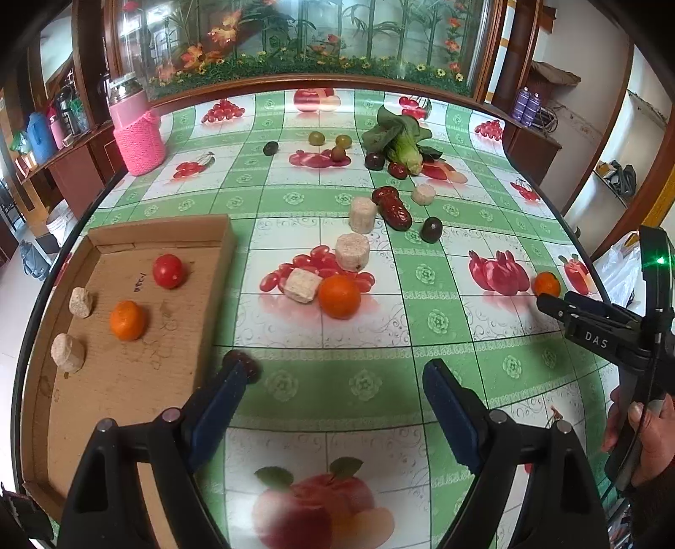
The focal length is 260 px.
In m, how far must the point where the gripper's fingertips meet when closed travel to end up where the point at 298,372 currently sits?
0.053

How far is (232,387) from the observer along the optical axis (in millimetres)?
92

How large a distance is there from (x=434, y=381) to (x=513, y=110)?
5.094ft

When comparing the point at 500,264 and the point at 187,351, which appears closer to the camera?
the point at 187,351

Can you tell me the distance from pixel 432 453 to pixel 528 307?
18.2cm

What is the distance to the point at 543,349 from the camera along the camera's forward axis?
189 mm

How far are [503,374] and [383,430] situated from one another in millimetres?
115

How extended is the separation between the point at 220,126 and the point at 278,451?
527mm

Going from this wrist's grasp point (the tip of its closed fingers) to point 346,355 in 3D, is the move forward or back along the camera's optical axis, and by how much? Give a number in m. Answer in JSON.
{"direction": "forward", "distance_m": 0.051}

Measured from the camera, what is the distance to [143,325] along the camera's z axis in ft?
0.547

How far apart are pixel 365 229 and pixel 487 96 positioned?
1.544 metres

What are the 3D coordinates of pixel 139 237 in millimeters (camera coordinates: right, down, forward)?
(-199, -55, 208)

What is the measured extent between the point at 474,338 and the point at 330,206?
19.5 cm

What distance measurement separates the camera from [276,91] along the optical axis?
38.0 centimetres

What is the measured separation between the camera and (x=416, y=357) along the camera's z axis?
183 millimetres

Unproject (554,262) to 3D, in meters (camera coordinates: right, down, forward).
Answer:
(0.303, -0.039, 0.259)

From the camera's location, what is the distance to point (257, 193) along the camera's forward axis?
0.914 feet

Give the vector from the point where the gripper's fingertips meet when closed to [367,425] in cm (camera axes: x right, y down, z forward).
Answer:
(2.3, 5.3, 2.4)

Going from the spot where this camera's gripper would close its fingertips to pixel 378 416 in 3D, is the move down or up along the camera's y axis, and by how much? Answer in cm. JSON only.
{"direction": "down", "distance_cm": 4.9}

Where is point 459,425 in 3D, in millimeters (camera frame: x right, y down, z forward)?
(43, 45, 72)

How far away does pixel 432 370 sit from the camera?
0.100 meters

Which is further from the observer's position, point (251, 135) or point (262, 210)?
point (251, 135)

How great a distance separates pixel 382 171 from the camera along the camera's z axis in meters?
0.325

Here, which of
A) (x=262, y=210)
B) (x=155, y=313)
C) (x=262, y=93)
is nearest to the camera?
(x=155, y=313)

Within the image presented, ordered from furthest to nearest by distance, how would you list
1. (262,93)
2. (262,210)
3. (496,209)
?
1. (262,93)
2. (496,209)
3. (262,210)

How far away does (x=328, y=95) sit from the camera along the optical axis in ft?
1.281
